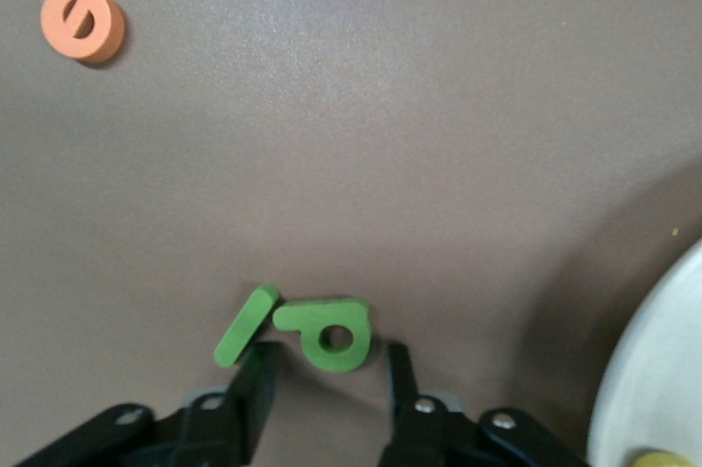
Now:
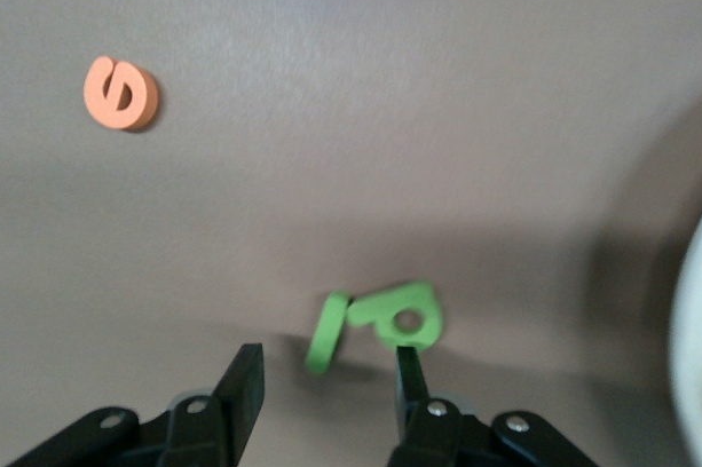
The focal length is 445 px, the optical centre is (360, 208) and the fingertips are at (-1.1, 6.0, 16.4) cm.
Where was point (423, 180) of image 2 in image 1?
[382, 188]
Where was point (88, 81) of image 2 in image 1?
out of view
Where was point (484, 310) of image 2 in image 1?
[416, 344]
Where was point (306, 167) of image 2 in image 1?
[263, 146]
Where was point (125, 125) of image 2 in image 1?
[80, 55]
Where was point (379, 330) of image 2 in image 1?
[302, 341]
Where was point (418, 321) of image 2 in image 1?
[346, 340]
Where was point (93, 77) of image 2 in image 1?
out of view
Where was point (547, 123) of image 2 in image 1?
[522, 157]
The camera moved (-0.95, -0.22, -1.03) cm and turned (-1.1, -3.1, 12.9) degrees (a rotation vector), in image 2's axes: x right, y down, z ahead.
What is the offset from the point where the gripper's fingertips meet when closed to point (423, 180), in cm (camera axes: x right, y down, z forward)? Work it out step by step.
Match in image 1: (382, 188)
Lens distortion: small
Without the rotation = (382, 188) rotated by (1.1, 3.1, -12.9) degrees = (400, 172)
Disparity in x = 400 − 423 = -23 px
Pixels from centre = 400 − 360 = 40 px
Depth = (focal length × move right − pixels from centre × move ahead) / disparity = (445 × (-0.95) − 40 × (-1.03)) / (-23) = (-422.75 − (-41.2)) / (-23) = -381.55 / (-23) = 16.6 cm
Right of the camera = (x − centre x) × depth / focal length = (423 − 360) × 16.6 / 445 = 2.4 cm
Down from the camera = (y − centre y) × depth / focal length = (180 − 208) × 16.6 / 445 = -1.0 cm
From the fingertips = (right, down, depth) − fingertips = (2.4, -1.0, 16.6) − (-1.1, 6.0, 16.4) = (3.5, -7.0, 0.2) cm
Between the fingers? no
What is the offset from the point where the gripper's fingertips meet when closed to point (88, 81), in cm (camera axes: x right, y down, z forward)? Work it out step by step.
Match in image 1: out of view, so can't triangulate
Depth ≈ 16.7 cm
Right of the camera = (x − centre x) × depth / focal length = (88 − 360) × 16.7 / 445 = -10.2 cm
Down from the camera = (y − centre y) × depth / focal length = (81 − 208) × 16.7 / 445 = -4.8 cm
From the fingertips = (right, down, depth) − fingertips = (-10.2, -4.8, 16.7) − (-1.1, 6.0, 16.4) = (-9.1, -10.8, 0.3) cm
Between the fingers? no
